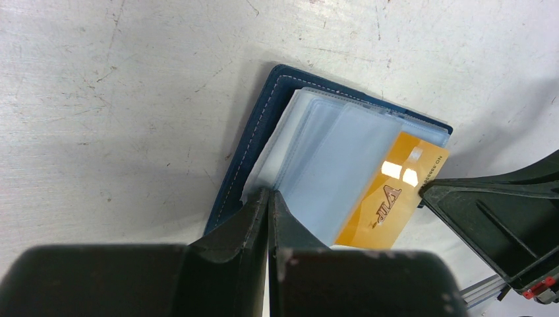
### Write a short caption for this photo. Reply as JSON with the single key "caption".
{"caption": "A black gripper next to an orange card on an open navy card holder with clear sleeves"}

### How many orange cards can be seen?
There is one orange card.

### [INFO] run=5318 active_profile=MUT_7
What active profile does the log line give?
MUT_7

### Between the spot at column 76, row 275 and the navy cover near column 247, row 145, which is further from where the shot was taken?
The navy cover near column 247, row 145.

### Can you tell if the spot at column 372, row 43 is more than 9 in away from the camera? (Y/N)
N.

### what is distance of the spot at column 246, row 207 to the camera
4 in.

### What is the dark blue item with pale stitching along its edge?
It looks like a card holder or wallet with clear plastic sleeves.

### Give the depth of the spot at column 196, row 32 relative to the camera.
4 in.

